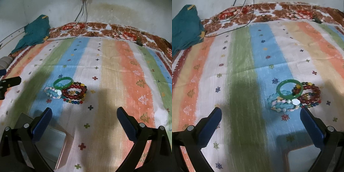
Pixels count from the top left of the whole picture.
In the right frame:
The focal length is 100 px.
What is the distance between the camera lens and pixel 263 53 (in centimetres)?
37.6

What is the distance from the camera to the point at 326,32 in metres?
0.448

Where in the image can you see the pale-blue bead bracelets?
(281,104)

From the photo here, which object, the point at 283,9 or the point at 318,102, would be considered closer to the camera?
the point at 318,102

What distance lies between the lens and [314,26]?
0.494 m

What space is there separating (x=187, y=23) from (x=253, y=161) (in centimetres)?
97.4

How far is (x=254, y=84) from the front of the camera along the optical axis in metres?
0.303

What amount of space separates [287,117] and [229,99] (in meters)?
0.171

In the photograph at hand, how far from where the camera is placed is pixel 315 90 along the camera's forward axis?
0.260 meters

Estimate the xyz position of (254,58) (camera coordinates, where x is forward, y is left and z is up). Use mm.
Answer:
(365, 13, 106)

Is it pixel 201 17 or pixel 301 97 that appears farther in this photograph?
pixel 201 17

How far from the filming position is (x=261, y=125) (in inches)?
9.04

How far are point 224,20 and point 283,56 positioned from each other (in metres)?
0.622

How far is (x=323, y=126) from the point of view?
2.68 inches

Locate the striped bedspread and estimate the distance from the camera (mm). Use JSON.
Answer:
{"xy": [243, 65], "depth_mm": 351}

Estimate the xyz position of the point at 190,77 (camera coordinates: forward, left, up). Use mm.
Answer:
(353, 299, 35)

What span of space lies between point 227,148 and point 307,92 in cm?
27.0

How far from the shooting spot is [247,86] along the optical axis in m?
0.300

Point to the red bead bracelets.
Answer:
(311, 96)

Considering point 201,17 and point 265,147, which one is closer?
point 265,147
